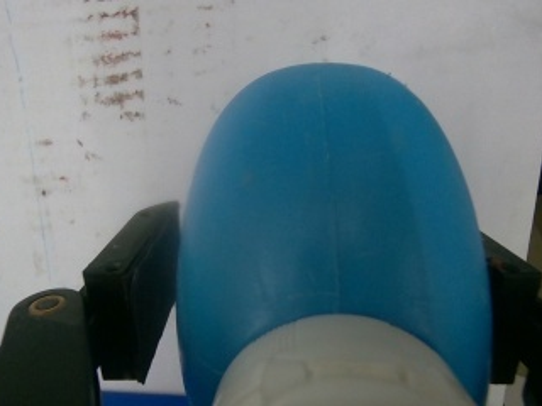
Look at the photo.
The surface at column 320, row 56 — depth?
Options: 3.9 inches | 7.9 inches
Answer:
7.9 inches
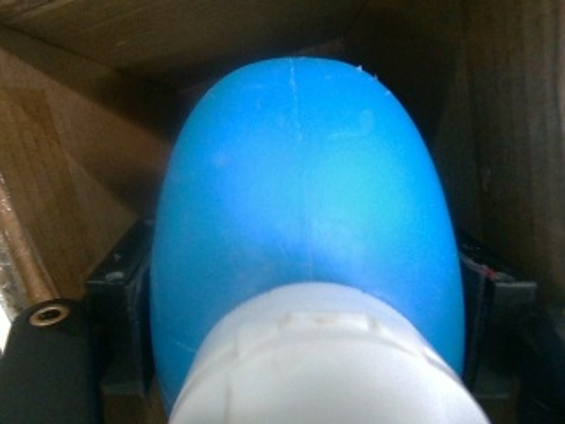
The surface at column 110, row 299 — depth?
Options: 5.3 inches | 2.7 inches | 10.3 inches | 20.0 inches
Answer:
2.7 inches
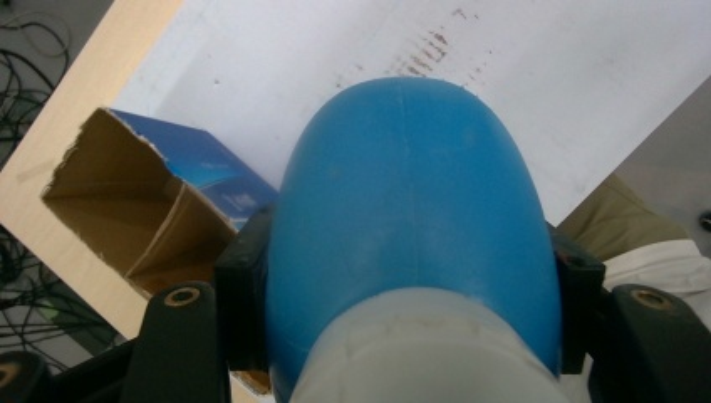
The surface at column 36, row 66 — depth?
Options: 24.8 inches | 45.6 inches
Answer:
45.6 inches
